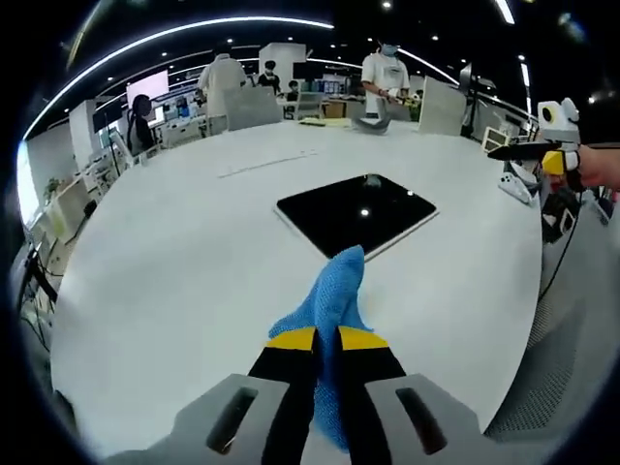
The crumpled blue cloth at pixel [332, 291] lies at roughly 126 mm from the camera.
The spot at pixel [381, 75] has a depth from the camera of 1208 mm.
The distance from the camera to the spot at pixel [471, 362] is 126 mm.
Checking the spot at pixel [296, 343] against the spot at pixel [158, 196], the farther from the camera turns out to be the spot at pixel [158, 196].
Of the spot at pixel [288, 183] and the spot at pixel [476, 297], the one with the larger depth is the spot at pixel [288, 183].
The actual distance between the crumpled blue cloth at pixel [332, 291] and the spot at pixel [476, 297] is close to 185 mm.
